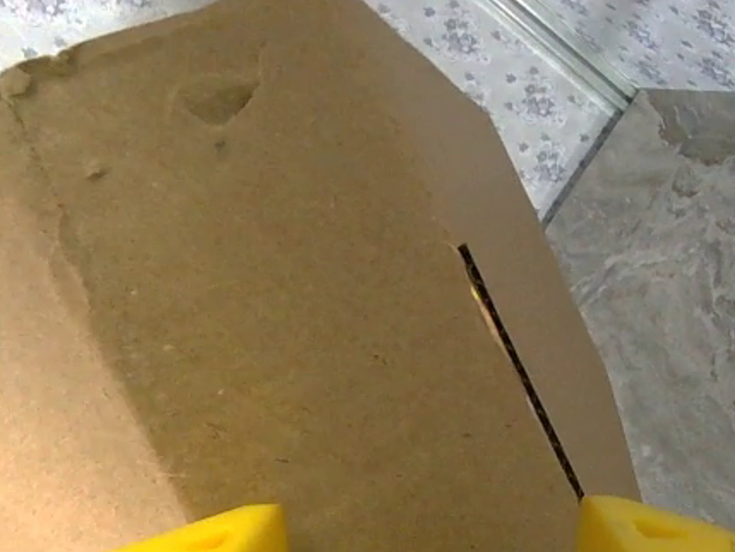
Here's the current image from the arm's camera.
Operator: i need the depth for pixel 9,28
Measure in cm. Round it. Answer in JSON.
Robot: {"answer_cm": 71}
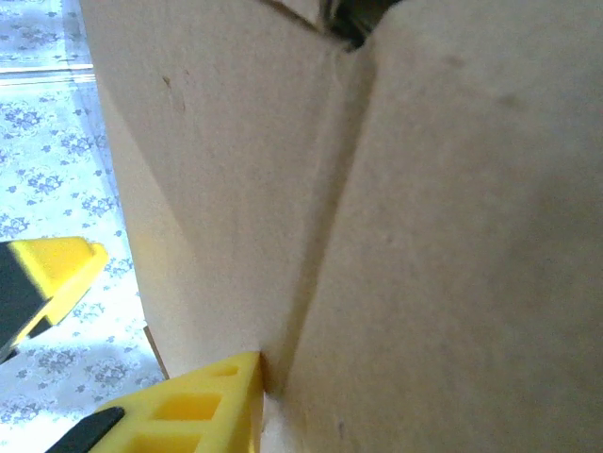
Operator: i need the depth for pixel 38,48
Measure in cm. Round it. Answer in JSON.
Robot: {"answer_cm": 59}
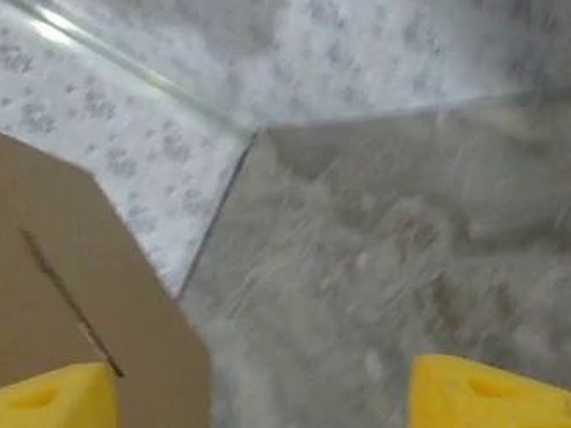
Operator: i need the depth for pixel 528,33
Measure in cm. Round it. Answer in JSON.
Robot: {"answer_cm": 48}
